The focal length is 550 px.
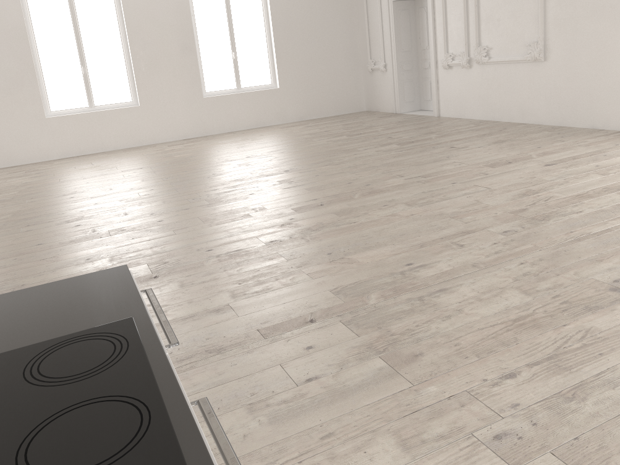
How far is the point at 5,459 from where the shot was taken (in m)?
0.85

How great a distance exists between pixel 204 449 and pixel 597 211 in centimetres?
433

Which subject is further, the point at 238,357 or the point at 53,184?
the point at 53,184

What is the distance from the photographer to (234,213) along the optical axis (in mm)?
5441

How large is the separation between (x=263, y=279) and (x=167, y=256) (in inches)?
42.3

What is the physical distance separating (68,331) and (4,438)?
1.23 ft

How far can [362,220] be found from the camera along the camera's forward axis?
15.7ft

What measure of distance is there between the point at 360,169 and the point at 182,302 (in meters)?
3.82

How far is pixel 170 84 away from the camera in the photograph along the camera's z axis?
37.0 ft

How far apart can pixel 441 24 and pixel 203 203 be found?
6687 mm

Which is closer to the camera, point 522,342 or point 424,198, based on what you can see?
point 522,342

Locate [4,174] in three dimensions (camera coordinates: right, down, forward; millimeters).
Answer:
(-5359, -1028, 9560)

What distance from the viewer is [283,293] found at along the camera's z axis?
3496mm

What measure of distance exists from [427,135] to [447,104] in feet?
7.21

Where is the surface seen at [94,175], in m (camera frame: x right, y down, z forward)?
(-3.35, -0.89, 8.46)

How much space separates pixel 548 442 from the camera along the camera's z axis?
79.8 inches

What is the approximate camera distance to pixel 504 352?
8.52ft

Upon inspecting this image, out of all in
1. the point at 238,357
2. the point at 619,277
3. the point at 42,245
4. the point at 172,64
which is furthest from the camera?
the point at 172,64

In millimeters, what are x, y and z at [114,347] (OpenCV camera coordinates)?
(-401, 233, 1142)

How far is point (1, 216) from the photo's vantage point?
21.1 feet

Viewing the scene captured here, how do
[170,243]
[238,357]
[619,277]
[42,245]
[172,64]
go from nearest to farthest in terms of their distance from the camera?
[238,357] → [619,277] → [170,243] → [42,245] → [172,64]

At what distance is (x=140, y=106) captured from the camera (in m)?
11.1

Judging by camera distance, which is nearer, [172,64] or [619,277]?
[619,277]
